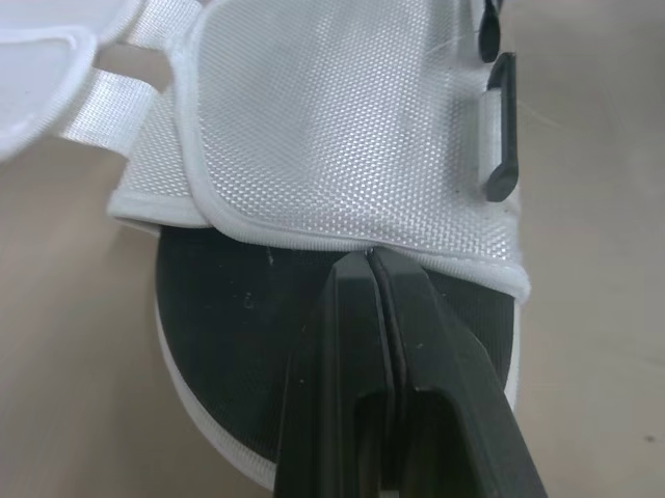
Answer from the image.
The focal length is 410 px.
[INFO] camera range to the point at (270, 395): 9 cm.
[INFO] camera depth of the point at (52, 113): 11 cm.
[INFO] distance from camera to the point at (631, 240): 11 cm.
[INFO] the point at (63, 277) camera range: 12 cm.
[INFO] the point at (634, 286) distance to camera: 10 cm.
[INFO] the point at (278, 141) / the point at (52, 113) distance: 7 cm.
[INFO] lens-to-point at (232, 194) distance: 10 cm.
